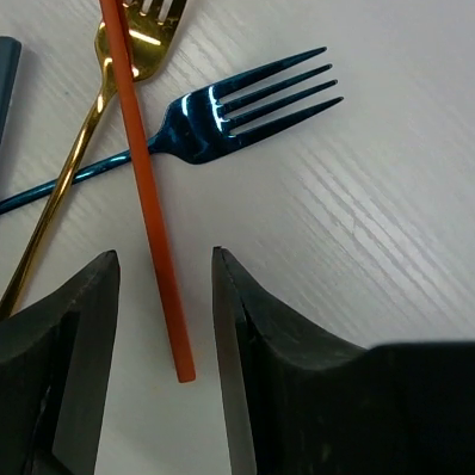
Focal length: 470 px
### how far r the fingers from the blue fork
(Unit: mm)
42

